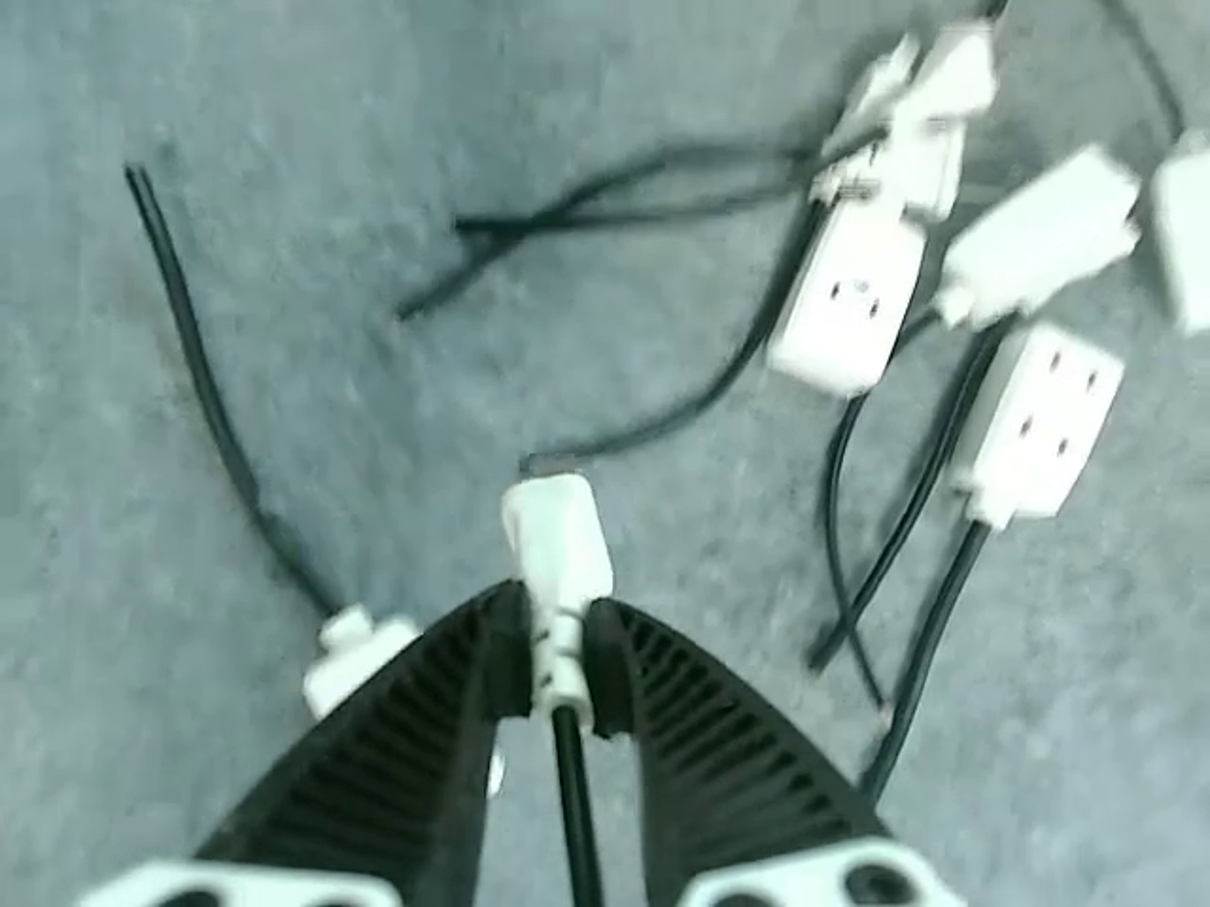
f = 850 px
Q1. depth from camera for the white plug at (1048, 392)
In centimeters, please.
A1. around 23.5 centimeters

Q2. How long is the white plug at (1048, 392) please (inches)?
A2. around 2.3 inches

